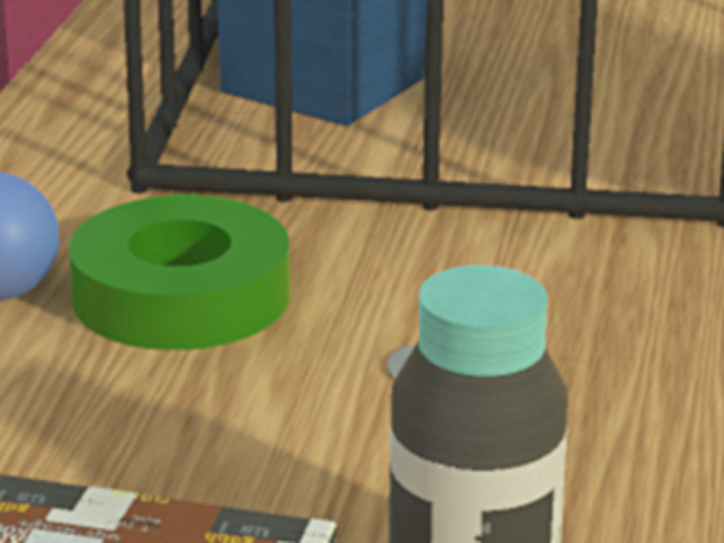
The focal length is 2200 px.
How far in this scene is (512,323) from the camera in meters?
0.50

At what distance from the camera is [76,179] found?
0.77 meters

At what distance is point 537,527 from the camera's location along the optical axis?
526 millimetres

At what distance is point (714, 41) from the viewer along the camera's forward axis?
888 millimetres

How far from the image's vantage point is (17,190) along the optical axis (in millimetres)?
674

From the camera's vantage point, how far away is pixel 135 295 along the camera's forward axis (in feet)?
2.15

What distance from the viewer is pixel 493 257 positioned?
71.8 centimetres

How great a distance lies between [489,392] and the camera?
1.668 feet
